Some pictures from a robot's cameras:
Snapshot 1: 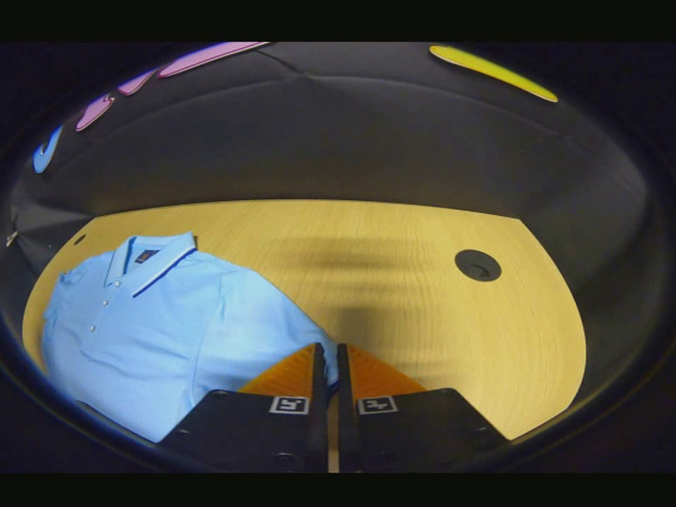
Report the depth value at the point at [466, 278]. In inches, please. Approximately 8.7in
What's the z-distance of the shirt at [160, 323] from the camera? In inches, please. Approximately 6.3in
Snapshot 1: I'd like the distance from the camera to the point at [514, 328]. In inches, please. Approximately 6.5in
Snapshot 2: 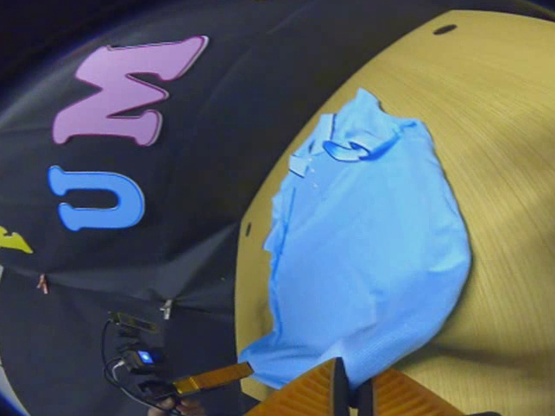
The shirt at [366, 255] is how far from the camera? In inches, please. Approximately 10.5in
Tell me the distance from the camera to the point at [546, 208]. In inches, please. Approximately 4.3in
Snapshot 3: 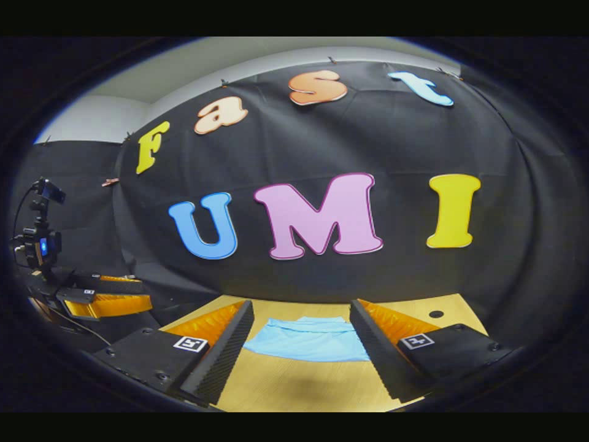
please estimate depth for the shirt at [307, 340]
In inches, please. Approximately 21.3in
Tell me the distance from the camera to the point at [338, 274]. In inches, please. Approximately 24.7in
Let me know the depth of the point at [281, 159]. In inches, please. Approximately 22.0in
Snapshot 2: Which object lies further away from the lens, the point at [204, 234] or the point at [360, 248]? The point at [204, 234]
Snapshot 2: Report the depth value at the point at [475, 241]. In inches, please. Approximately 6.2in
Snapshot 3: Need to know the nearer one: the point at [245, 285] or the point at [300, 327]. The point at [300, 327]
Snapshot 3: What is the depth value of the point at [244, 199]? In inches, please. Approximately 24.7in
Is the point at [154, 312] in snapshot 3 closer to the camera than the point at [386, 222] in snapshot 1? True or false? False
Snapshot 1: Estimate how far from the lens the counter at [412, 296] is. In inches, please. Approximately 8.0in
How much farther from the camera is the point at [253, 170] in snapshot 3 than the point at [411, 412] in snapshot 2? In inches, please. 20.9in
